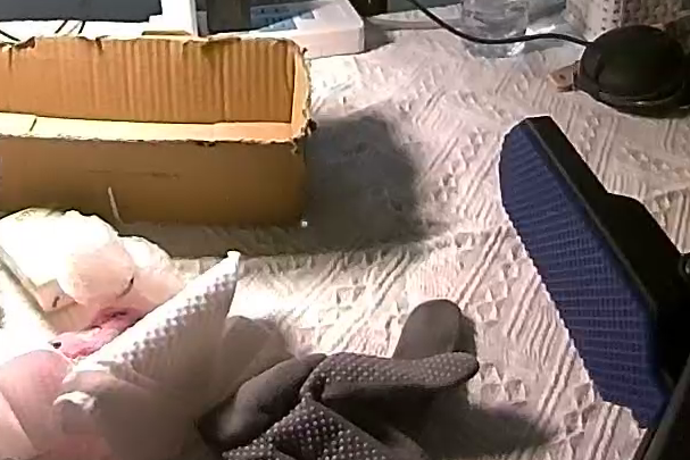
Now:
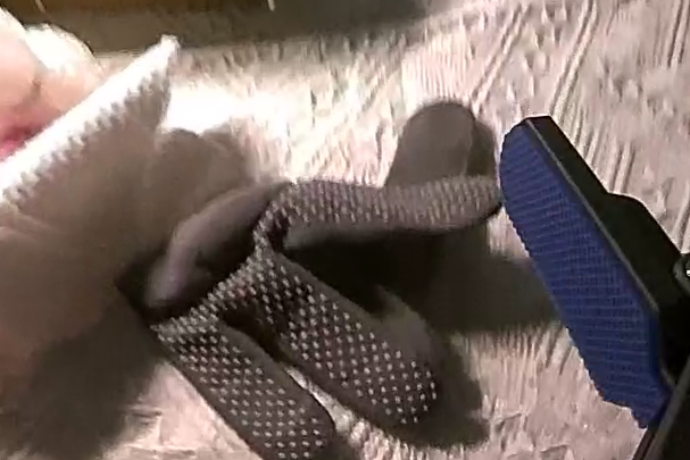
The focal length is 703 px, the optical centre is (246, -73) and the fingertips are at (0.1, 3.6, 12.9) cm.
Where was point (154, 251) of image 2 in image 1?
[224, 402]
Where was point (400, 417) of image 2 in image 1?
out of view
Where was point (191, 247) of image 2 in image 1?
[252, 398]
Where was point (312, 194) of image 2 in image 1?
[342, 362]
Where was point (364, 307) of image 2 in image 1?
[377, 438]
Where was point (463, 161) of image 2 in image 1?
[449, 343]
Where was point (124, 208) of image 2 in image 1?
[203, 372]
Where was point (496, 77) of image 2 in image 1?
[478, 284]
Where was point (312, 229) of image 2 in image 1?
[342, 385]
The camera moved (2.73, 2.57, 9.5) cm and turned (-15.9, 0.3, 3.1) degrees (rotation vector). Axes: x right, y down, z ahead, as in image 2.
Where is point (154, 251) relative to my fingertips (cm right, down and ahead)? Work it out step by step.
In image 1: (224, 402)
Lens distortion: too large to triangulate
Depth ≈ 20.8 cm
Right of the camera ≈ -3.0 cm
Down from the camera ≈ 10.5 cm
Offset = (right, down, depth) - fingertips = (-3.0, 10.5, 20.8) - (0.1, 3.6, 12.9) = (-3.1, 6.9, 7.9) cm
If I closed now, would that point be between the fingertips? no
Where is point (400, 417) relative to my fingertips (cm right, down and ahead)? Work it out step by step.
In image 1: out of view, so can't triangulate
Depth ≈ 15.4 cm
Right of the camera ≈ 4.2 cm
Down from the camera ≈ 13.4 cm
Offset = (right, down, depth) - fingertips = (4.2, 13.4, 15.4) - (0.1, 3.6, 12.9) = (4.1, 9.8, 2.5) cm
If I closed now, would that point be between the fingertips? no
